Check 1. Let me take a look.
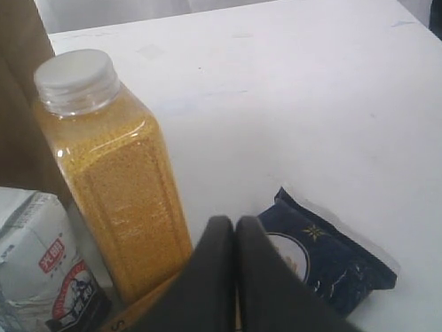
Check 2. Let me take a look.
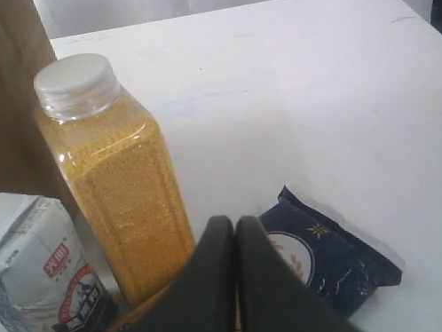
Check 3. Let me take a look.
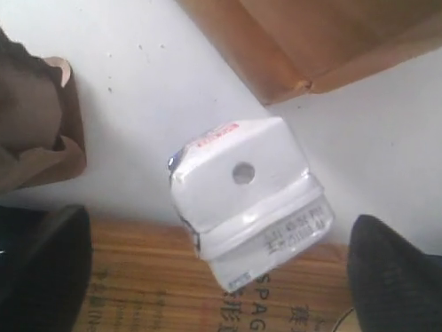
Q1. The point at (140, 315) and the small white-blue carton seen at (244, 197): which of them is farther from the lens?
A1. The point at (140, 315).

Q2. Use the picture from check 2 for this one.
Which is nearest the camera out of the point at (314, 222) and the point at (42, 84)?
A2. The point at (42, 84).

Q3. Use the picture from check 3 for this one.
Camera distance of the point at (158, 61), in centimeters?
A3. Approx. 24.5 centimetres.

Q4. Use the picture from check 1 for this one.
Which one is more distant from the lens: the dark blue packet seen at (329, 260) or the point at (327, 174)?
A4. The point at (327, 174).

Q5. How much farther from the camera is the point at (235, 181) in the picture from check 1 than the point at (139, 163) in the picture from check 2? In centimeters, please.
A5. 13.7 centimetres.

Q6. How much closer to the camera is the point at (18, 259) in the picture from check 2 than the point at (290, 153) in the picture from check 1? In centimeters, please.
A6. 17.0 centimetres.

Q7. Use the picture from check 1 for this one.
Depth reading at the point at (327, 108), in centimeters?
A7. Approx. 43.2 centimetres.

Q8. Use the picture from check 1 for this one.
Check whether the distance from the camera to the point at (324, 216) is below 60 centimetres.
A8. Yes.

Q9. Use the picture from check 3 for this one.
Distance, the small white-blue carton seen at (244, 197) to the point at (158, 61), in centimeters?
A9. Approx. 13.1 centimetres.

